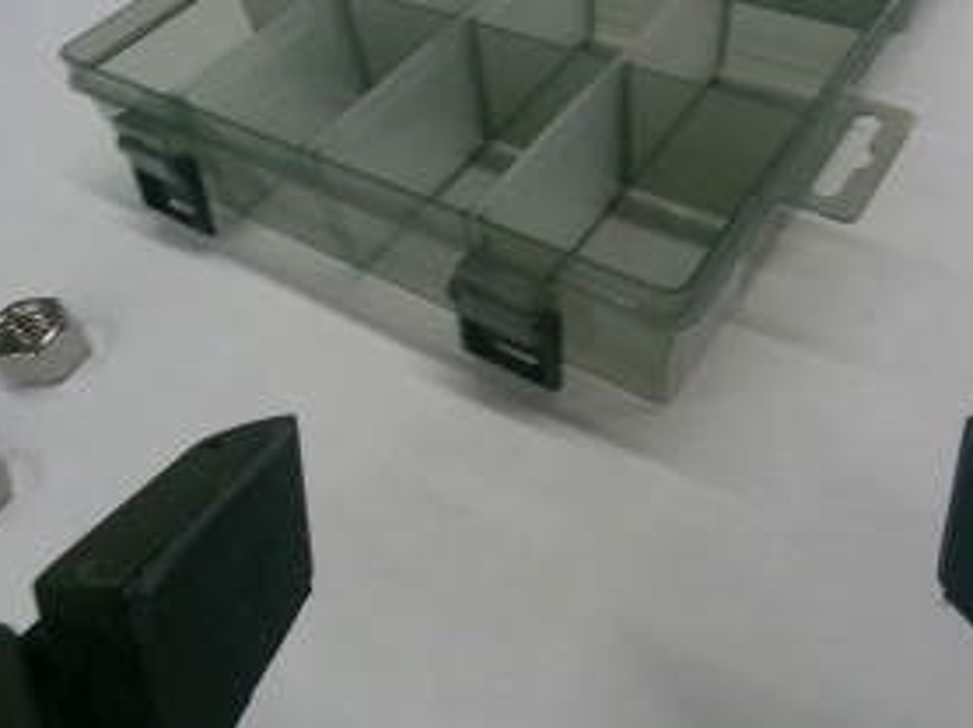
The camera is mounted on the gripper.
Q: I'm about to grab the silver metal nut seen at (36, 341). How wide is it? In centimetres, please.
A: 2.3 cm.
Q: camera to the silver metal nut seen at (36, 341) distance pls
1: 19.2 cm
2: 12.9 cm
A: 1
